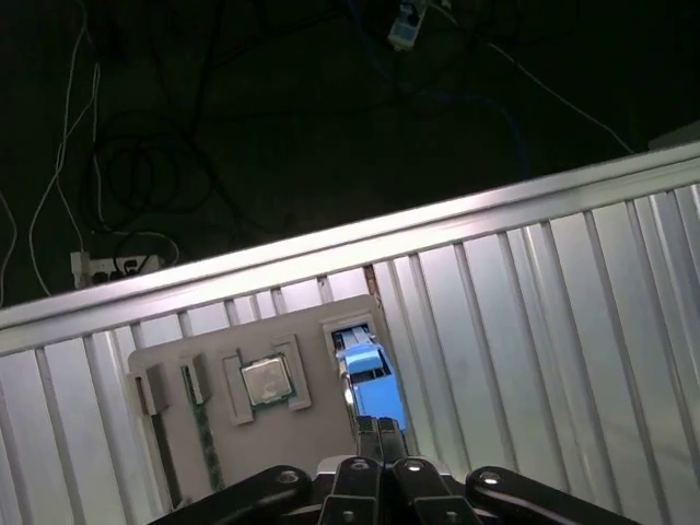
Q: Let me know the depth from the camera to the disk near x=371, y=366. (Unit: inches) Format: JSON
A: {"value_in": 8.0}
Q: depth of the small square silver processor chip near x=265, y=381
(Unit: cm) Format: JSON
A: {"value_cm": 33.9}
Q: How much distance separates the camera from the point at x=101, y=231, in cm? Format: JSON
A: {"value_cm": 117.8}
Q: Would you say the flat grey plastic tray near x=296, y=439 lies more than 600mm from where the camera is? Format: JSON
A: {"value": false}
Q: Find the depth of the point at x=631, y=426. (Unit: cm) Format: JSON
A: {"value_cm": 37.2}
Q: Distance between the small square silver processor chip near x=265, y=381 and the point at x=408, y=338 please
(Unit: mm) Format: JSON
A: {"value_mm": 123}
